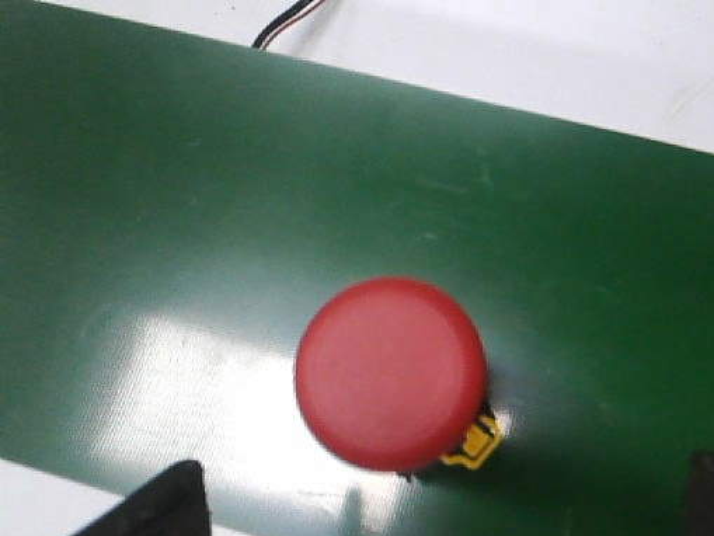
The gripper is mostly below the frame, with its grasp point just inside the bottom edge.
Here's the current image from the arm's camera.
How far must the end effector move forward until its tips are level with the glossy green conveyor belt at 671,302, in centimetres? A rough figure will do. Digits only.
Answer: 10
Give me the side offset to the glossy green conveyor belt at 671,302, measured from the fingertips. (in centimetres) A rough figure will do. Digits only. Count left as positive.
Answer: -6
